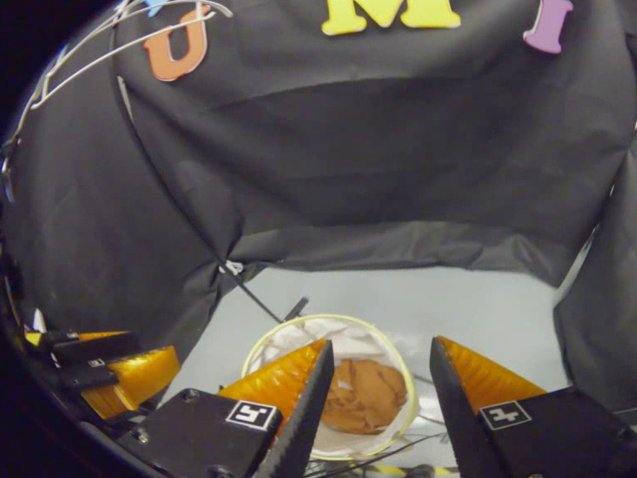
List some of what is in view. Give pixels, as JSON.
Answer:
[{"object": "white wire hanger", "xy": [122, 38]}]

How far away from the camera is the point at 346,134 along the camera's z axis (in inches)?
27.03

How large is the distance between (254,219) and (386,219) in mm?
499

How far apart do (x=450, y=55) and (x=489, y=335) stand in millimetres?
1015

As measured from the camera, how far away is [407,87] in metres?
0.545

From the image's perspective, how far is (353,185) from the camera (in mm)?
836

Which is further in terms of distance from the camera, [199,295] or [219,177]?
[199,295]

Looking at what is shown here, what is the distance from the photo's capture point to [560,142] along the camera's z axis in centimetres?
53.4

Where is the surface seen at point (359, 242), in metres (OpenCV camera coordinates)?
(0.168, 0.015, 1.070)

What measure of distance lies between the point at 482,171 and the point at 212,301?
1267 millimetres

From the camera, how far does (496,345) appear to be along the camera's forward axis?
2.301 feet

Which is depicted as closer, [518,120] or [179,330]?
[518,120]

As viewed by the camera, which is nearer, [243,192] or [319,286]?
[243,192]

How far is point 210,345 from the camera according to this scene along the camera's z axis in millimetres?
1148

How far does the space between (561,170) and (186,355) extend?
191.8 cm

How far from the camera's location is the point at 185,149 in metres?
0.759

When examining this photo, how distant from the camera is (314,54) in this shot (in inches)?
19.90

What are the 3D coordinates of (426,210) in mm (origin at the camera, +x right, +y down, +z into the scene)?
(382, -120, 889)
